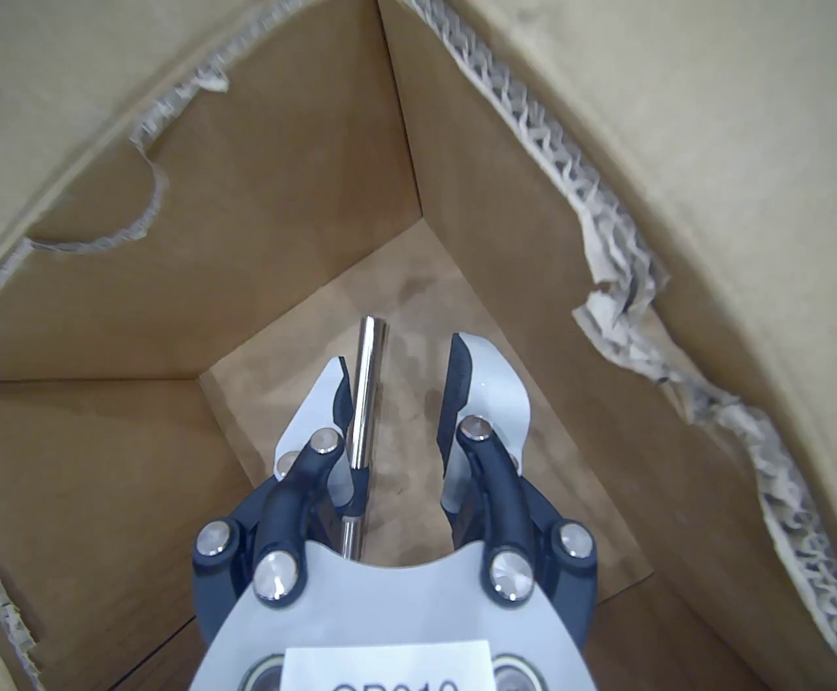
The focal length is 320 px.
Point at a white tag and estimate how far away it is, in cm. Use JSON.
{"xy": [389, 668], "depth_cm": 4.9}
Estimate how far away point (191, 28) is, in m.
0.081
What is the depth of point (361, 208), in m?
0.189
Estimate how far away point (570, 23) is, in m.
0.070
